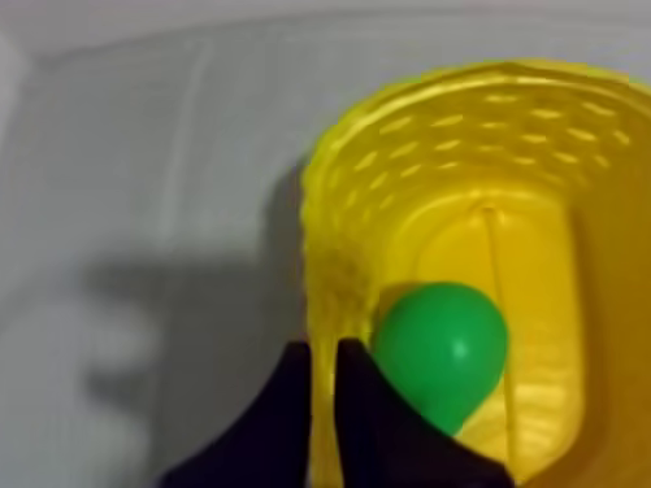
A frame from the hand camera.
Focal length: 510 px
(1) What is the range offset of the spot at pixel 174,103 behind the pear seen at 442,352? Tell me briefly.
Solution: 0.142 metres.
(2) Am I right that the spot at pixel 517,42 is closer to the camera than the spot at pixel 155,445, or not?
Solution: no
(3) Let me know the depth of the spot at pixel 458,288. Tell me briefly.
Solution: It's 0.252 metres away.
(4) What's the straight distance from the spot at pixel 168,458 over to the pear seen at 442,352? Tell me briefly.
Solution: Estimated: 0.183 metres.
(5) Farther one, the spot at pixel 135,201 or the spot at pixel 168,458? Tell me briefly.
Solution: The spot at pixel 135,201 lies farther out.
